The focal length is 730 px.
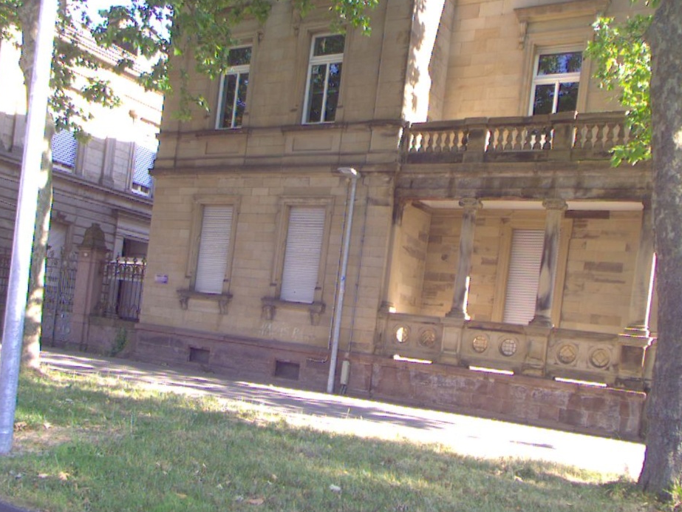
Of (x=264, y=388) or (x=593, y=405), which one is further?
(x=264, y=388)

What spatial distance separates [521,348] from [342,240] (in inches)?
175

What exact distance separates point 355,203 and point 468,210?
2.47 metres

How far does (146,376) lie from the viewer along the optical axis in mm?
14631

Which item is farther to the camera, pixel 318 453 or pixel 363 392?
pixel 363 392

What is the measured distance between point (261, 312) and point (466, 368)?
16.5ft

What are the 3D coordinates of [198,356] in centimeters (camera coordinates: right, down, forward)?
(-348, 236, 1764)

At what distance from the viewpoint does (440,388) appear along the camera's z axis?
555 inches

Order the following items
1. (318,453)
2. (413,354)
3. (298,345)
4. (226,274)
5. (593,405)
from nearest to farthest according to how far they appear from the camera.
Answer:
1. (318,453)
2. (593,405)
3. (413,354)
4. (298,345)
5. (226,274)

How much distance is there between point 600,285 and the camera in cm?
1474

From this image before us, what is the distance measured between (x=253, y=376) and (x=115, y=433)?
857cm

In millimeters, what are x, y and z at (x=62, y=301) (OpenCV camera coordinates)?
(-7860, 1247, 20490)

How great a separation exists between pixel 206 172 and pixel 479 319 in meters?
7.31

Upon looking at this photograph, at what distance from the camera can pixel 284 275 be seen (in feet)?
54.4

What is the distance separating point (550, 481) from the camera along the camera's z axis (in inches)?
297

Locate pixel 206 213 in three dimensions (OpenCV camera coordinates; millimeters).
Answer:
(-3292, -982, 18077)

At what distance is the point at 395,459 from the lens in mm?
7881

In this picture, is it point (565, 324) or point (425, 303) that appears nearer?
point (565, 324)

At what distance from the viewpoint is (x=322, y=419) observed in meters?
10.8

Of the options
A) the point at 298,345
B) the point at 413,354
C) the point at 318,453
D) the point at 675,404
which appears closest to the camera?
the point at 675,404

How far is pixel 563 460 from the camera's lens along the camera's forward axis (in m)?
9.19

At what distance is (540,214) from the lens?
1557 cm

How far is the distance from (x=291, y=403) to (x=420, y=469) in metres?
5.22
